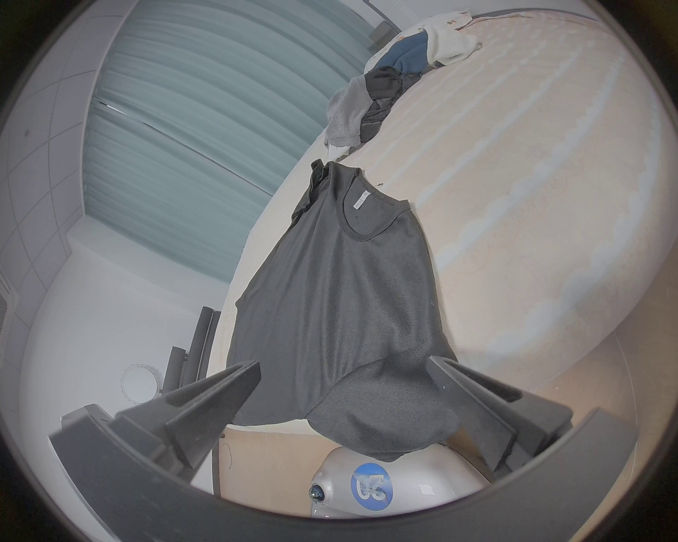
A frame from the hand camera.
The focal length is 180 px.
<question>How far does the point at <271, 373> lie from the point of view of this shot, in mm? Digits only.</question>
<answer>261</answer>
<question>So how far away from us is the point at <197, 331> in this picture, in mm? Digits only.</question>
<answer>1850</answer>
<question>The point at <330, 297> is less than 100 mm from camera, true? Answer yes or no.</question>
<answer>no</answer>
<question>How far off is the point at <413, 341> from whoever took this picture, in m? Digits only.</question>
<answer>0.122</answer>
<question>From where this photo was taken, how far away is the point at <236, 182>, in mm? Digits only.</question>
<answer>1535</answer>
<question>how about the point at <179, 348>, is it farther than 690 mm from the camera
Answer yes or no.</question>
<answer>yes</answer>
